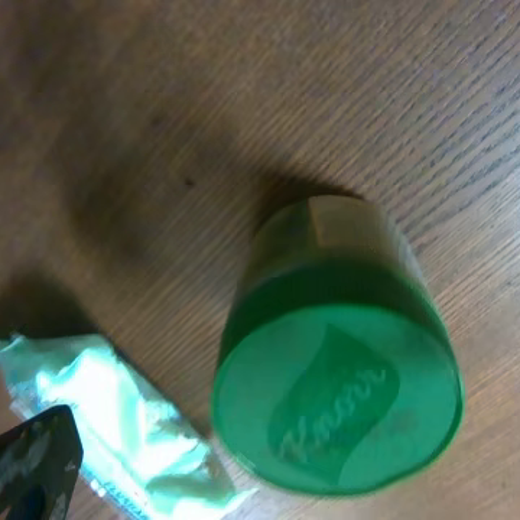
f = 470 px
Q1. With zero at the image's left edge, would a horizontal ruler reading at the mint-green packet at x=150, y=470 exceed one at the green-lidded jar?
A1. no

Q2. Counting items across the picture from one side, which side, left or right, should you count from for the green-lidded jar to be counted before the mint-green packet at x=150, y=470?
A2. right

Q3. If you set aside whichever of the green-lidded jar and the mint-green packet at x=150, y=470 is farther from the camera, is the green-lidded jar what remains?
A3. yes

